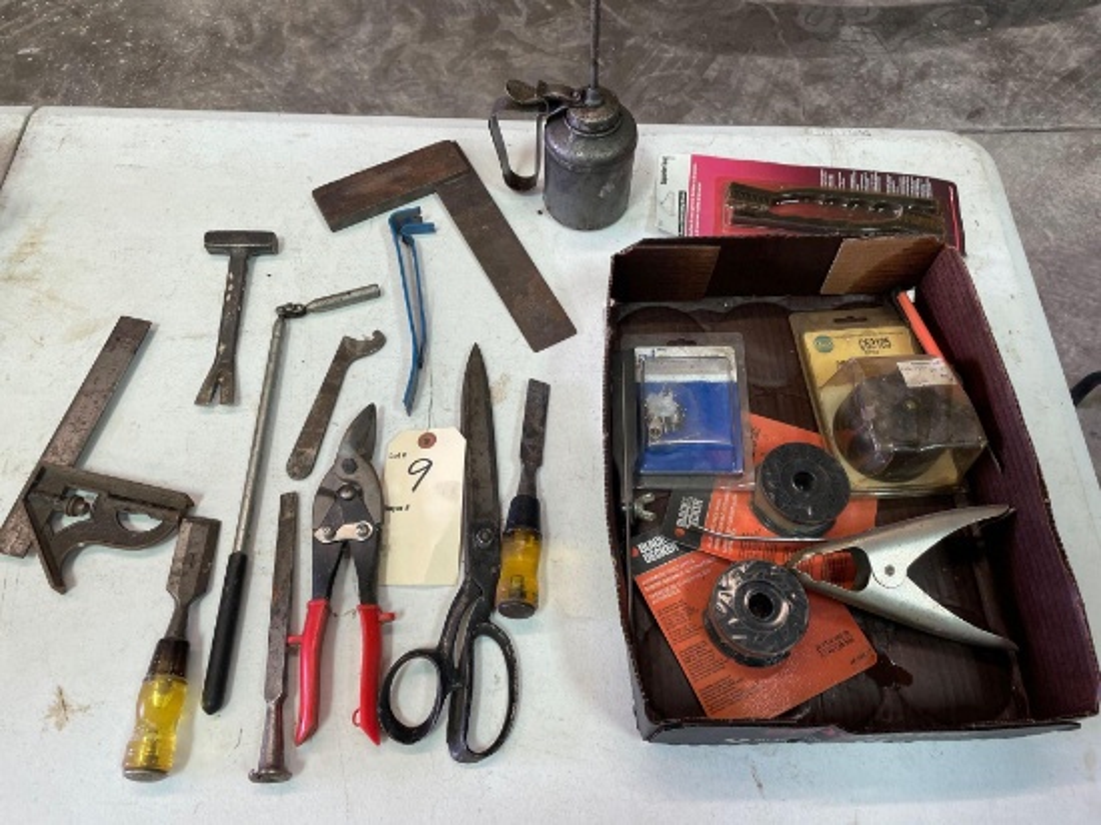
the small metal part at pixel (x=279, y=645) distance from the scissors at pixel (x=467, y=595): 5.4 inches.
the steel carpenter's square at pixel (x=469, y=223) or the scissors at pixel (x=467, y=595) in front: The scissors.
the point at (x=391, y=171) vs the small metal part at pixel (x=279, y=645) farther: The point at (x=391, y=171).
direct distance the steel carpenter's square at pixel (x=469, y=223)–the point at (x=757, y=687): 18.3 inches.
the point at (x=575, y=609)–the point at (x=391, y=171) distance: 17.1 inches.
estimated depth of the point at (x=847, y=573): 35.7 inches.
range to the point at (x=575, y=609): 36.6 inches.
